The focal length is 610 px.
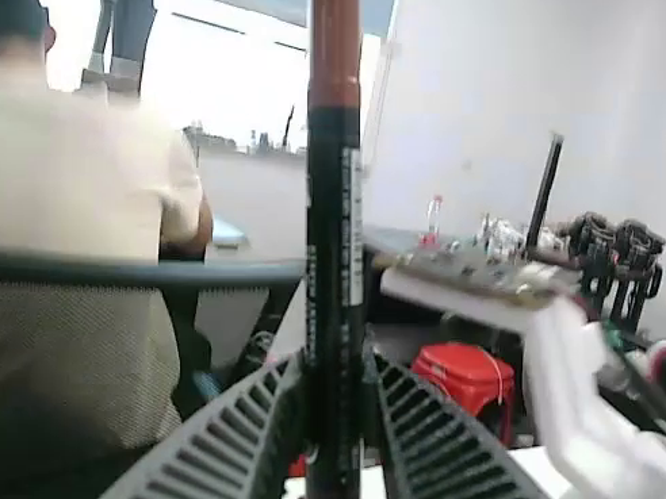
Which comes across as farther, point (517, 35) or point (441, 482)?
point (517, 35)

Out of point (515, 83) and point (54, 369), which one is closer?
point (54, 369)

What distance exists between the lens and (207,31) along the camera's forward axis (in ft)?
7.621

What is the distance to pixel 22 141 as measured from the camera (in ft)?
2.261

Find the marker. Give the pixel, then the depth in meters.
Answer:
[333, 189], 0.123 meters

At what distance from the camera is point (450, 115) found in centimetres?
293.1

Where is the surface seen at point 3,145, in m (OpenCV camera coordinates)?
(-0.358, -0.113, 0.680)

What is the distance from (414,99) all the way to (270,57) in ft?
2.442

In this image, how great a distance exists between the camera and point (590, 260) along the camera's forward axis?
2.227 m

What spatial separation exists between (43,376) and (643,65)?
3312mm

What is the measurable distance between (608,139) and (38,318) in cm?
326.2

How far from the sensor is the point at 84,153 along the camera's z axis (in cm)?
71.9

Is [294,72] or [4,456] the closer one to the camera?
[4,456]

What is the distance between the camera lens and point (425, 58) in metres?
2.795

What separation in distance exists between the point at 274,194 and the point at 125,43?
79.0 centimetres

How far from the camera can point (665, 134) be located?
3003 mm

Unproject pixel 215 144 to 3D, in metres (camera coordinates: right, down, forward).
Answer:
(-0.465, -0.420, 2.446)

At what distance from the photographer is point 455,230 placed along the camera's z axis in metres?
3.101
